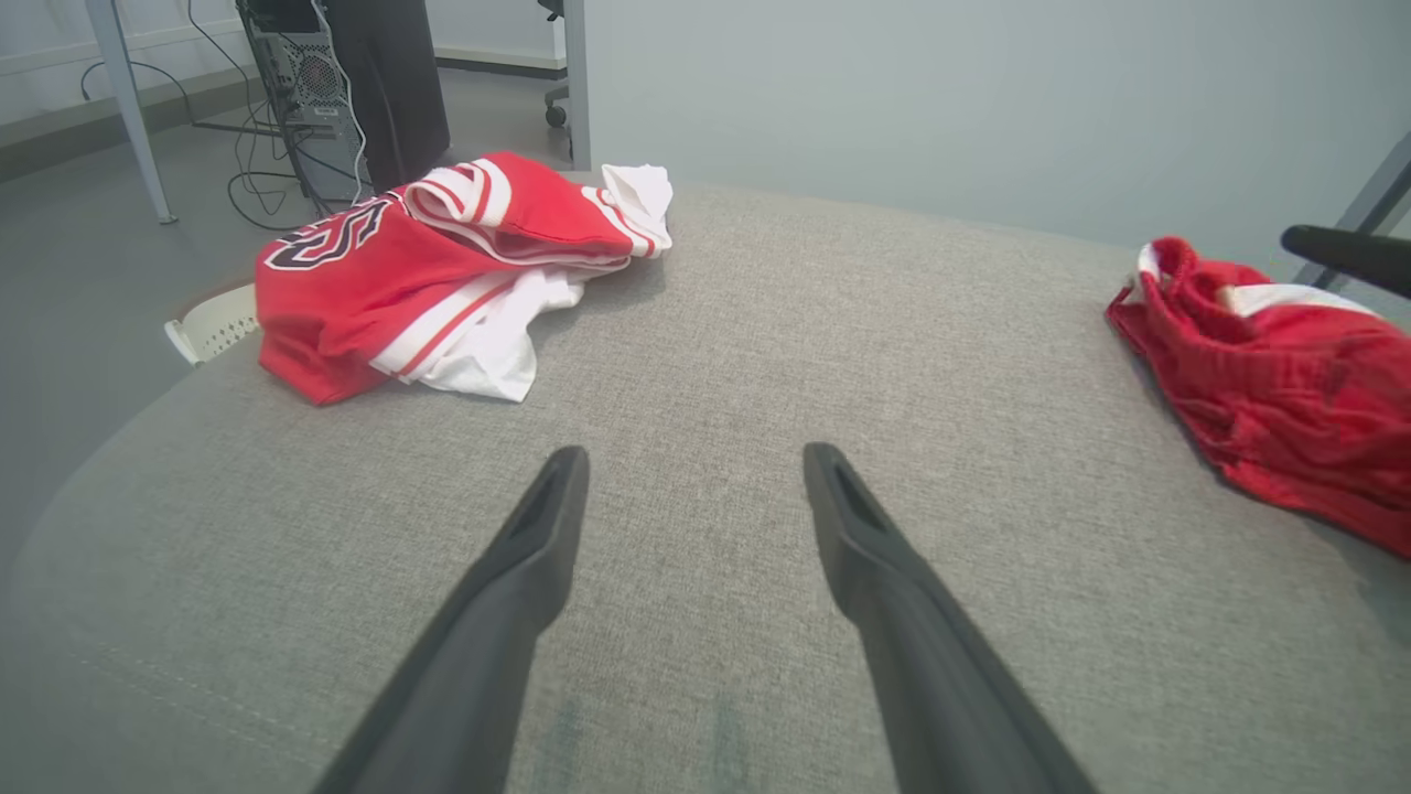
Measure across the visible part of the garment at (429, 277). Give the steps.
Actual size ≈ 15.6 cm
Edges: (255, 281), (592, 275)
Size in the image = √((592 - 255)² + (281 - 275)²) = 337 px
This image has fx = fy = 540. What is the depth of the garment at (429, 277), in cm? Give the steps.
Distance from the camera = focal length · actual size / size in the image = 540 · 15.6 / 337 = 25.0 cm
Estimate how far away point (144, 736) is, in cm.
14.9
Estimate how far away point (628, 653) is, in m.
0.166
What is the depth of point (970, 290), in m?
0.318
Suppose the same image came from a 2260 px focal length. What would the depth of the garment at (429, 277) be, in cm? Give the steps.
Distance from the camera = focal length · actual size / size in the image = 2260 · 15.6 / 337 = 104.6 cm
